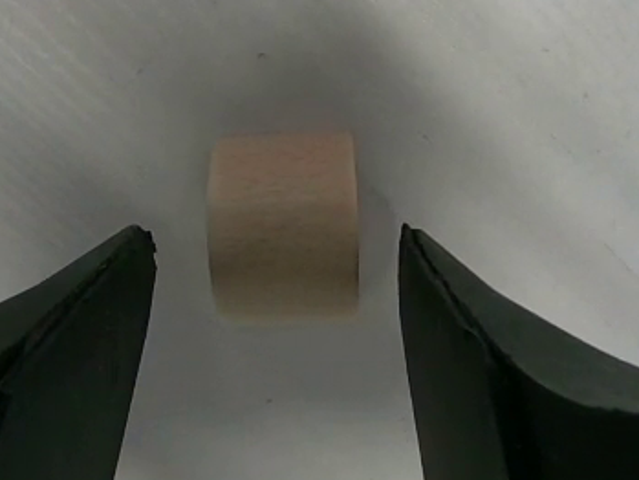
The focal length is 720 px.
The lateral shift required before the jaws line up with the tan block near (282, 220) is 2 millimetres to the right.
